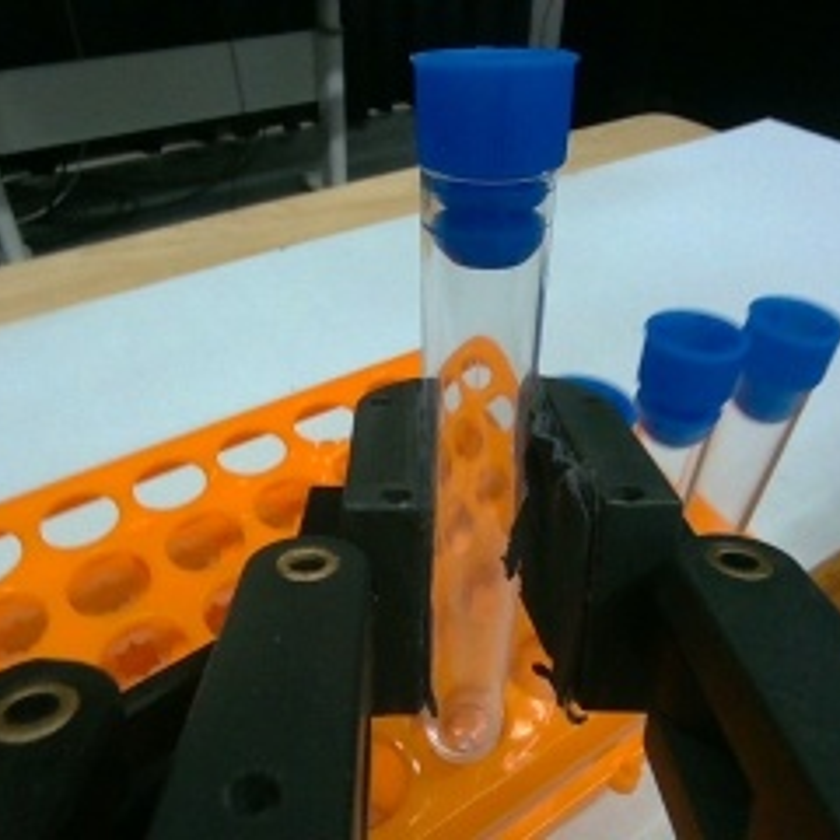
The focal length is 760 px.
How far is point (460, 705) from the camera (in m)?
0.10
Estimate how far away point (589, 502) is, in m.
0.08
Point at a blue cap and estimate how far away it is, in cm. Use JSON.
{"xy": [691, 341], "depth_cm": 12.4}
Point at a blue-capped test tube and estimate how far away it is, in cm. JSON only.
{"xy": [796, 330], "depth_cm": 13.1}
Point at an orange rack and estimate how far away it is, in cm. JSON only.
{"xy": [82, 572], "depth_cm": 17.1}
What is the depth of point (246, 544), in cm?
17.7
